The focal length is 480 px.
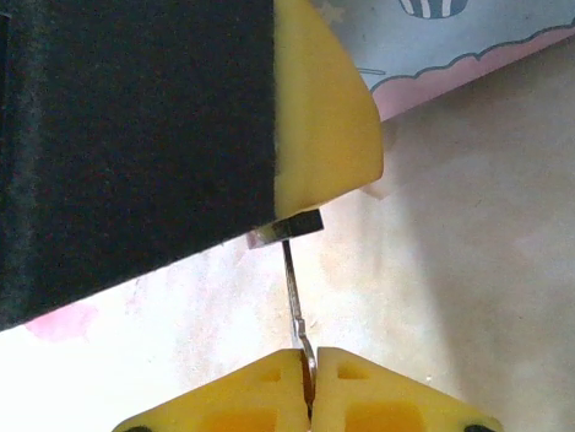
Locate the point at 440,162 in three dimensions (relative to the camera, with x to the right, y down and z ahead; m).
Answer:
(0.039, -0.014, 0.123)

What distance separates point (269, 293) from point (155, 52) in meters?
0.111

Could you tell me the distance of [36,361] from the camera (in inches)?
14.61

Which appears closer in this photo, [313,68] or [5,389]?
[313,68]

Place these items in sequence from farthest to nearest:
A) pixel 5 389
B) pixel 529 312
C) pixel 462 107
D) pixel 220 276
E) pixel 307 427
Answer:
1. pixel 5 389
2. pixel 220 276
3. pixel 462 107
4. pixel 529 312
5. pixel 307 427

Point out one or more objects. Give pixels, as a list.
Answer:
- key [293,292]
- padlock [288,226]

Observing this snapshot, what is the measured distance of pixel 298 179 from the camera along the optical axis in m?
0.070

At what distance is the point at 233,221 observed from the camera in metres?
0.065

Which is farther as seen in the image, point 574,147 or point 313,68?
point 574,147

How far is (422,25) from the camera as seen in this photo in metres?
0.101

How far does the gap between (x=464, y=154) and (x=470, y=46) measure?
27 mm

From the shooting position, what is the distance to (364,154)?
86mm

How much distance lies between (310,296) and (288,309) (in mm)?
10

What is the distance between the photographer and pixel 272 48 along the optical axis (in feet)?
0.227

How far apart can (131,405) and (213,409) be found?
0.161m

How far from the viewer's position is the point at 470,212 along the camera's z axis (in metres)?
0.110

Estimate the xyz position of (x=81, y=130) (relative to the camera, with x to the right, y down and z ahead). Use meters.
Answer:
(-0.025, -0.010, 0.058)

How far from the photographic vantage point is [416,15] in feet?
0.327
